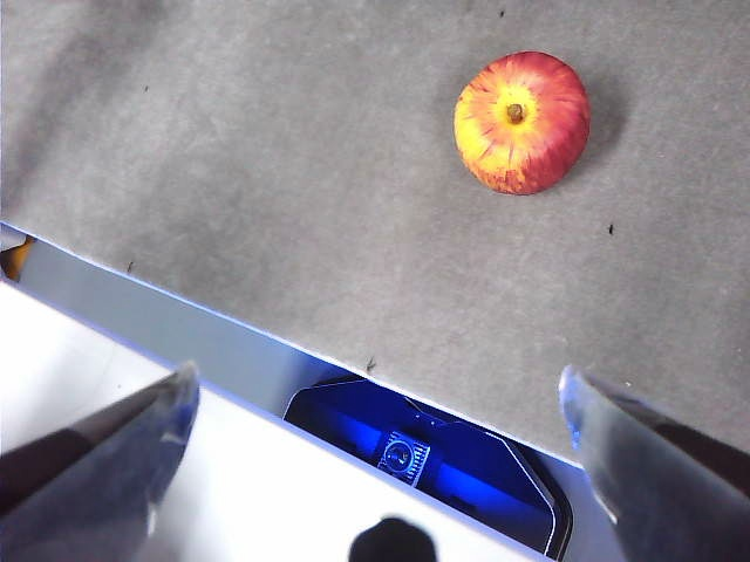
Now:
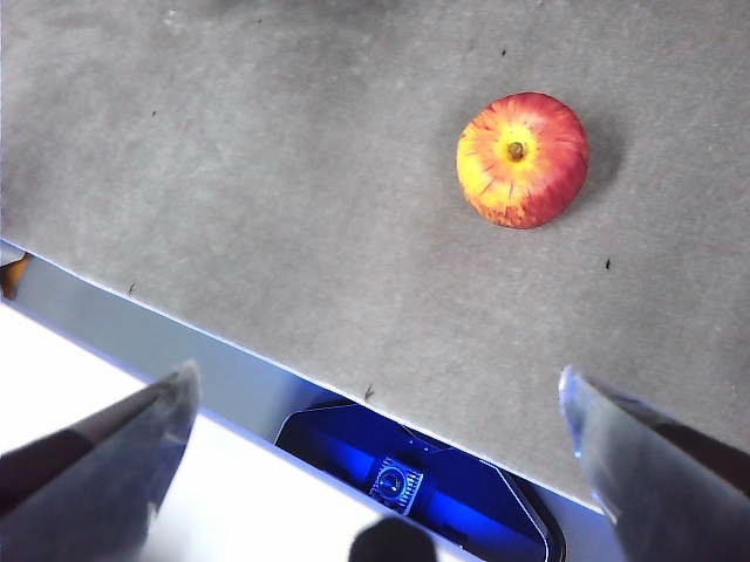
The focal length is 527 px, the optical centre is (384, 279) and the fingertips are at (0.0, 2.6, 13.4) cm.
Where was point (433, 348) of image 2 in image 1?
[434, 319]
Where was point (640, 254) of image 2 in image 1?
[644, 218]
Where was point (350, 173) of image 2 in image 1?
[347, 143]
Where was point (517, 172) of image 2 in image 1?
[516, 134]
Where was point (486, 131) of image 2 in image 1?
[485, 93]
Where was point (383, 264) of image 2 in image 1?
[383, 235]
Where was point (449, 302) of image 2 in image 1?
[450, 272]
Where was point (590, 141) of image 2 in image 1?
[591, 102]
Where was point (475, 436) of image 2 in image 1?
[478, 405]
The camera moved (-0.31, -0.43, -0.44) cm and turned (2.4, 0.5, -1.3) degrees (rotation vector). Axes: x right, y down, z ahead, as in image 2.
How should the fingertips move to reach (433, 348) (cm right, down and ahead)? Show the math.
Same point in image 1: (434, 319)
Lens distortion: small
With the camera's turn undone = (434, 319) rotated by (-2.4, -0.5, 1.3) degrees = (428, 342)
Parallax in y = 342 - 348 = -6 px, too small to triangulate
Depth ≈ 32.7 cm
Right of the camera = (x - centre x) · depth / focal length = (433 - 384) · 32.7 / 527 = 3.0 cm
Down from the camera = (y - centre y) · depth / focal length = (348 - 279) · 32.7 / 527 = 4.3 cm
Offset = (right, down, depth) - fingertips = (3.0, 4.3, 32.7) - (0.0, 2.6, 13.4) = (3.0, 1.7, 19.3) cm
If I closed now, would that point be between the fingertips? no
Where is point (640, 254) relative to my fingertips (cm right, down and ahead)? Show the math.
Same point in image 1: (644, 218)
Lens distortion: small
With the camera's turn undone = (644, 218) rotated by (-2.4, -0.5, 1.3) degrees = (638, 246)
Parallax in y = 246 - 254 = -8 px, too small to triangulate
Depth ≈ 30.0 cm
Right of the camera = (x - centre x) · depth / focal length = (640 - 384) · 30.0 / 527 = 14.6 cm
Down from the camera = (y - centre y) · depth / focal length = (254 - 279) · 30.0 / 527 = -1.4 cm
Offset = (right, down, depth) - fingertips = (14.6, -1.4, 30.0) - (0.0, 2.6, 13.4) = (14.6, -4.0, 16.6) cm
If I closed now, would that point be between the fingertips? no
